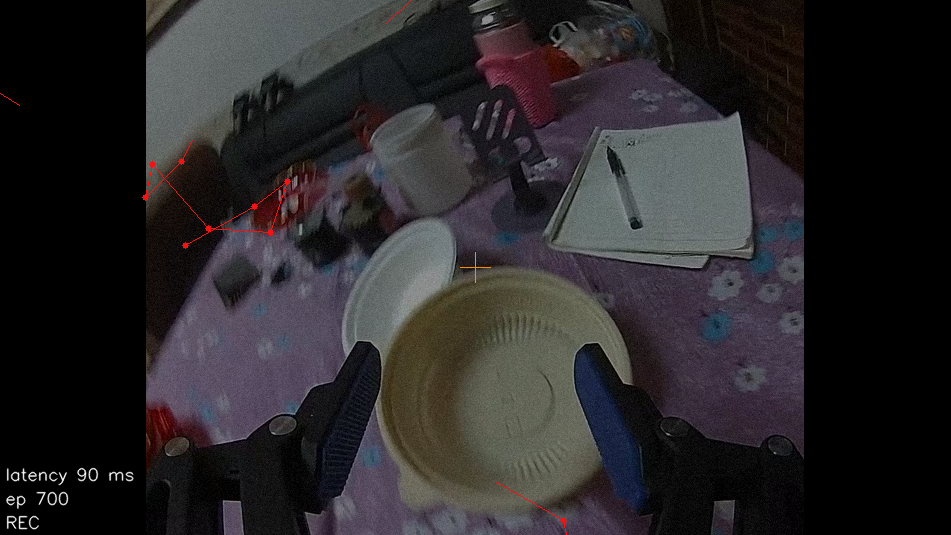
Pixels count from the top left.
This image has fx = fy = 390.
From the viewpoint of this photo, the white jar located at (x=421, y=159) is thirty-nine centimetres away.
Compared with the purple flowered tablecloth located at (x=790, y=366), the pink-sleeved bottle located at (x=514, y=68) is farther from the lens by twenty-five centimetres.
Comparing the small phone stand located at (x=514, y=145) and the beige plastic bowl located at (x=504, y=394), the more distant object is the small phone stand.
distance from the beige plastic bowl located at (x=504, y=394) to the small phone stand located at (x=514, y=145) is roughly twenty-two centimetres
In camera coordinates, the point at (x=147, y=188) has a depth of one hundred twenty centimetres.
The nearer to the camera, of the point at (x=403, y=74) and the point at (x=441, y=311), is the point at (x=441, y=311).
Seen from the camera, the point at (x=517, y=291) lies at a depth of twenty-four centimetres.
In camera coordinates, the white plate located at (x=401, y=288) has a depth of thirty-four centimetres.
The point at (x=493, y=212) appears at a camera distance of forty centimetres.
